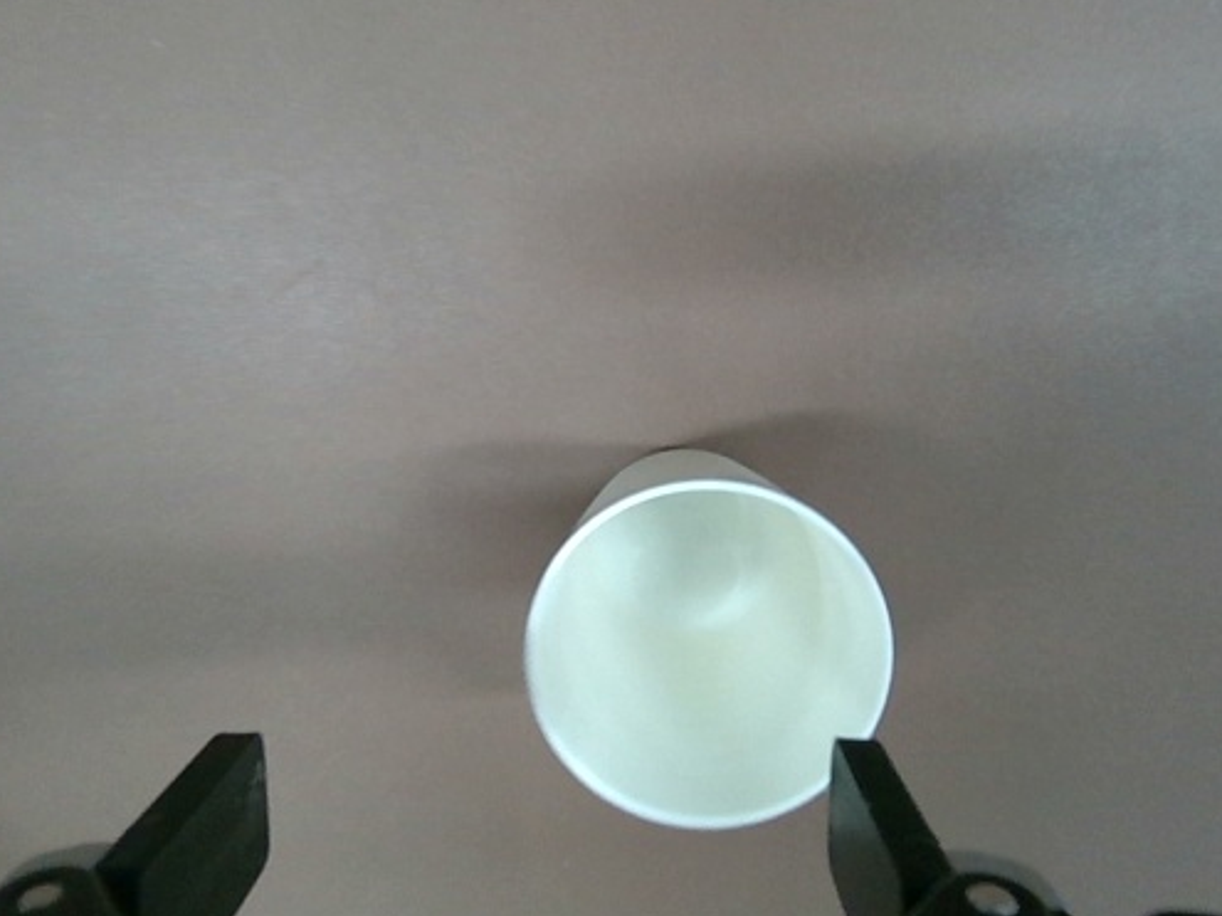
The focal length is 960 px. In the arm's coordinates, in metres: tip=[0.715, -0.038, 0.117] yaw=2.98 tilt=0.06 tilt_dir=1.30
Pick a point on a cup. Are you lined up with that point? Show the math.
Cup: at (707, 645)
Going straight down, the gripper lands at: (571, 611)
Offset right in the picture ≈ 0.038 m
Offset up in the picture ≈ -0.014 m
Picture right, in the arm's axes = (cos(yaw), sin(yaw)) = (cos(2.98), sin(2.98)) = (-0.987, 0.161)
Picture up, in the arm's axes = (-sin(yaw), cos(yaw)) = (-0.161, -0.987)
Move = offset right * picture right + offset up * picture up = 0.038 * (-0.987, 0.161) + (-0.014) * (-0.161, -0.987) = (-0.035, 0.020) m
Target = tip + move = (0.715, -0.038) + (-0.035, 0.020) = (0.680, -0.018) m
Distance to move = sqrt((-0.035)^2 + 0.020^2) = 0.040 m
Lined up (within 0.02 m)? 0.040 >= 0.02, so no
